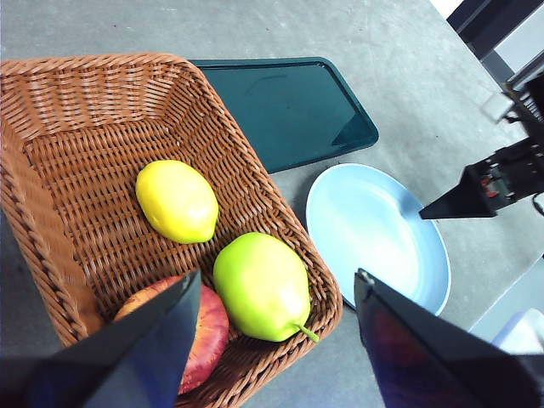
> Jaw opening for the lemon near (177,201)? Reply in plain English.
Looks like 55 millimeters.
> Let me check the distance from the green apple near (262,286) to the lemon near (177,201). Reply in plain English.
Estimated: 92 millimeters.
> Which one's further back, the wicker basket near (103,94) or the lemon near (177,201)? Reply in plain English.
the wicker basket
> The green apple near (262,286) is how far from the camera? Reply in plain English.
About 273 millimeters from the camera.
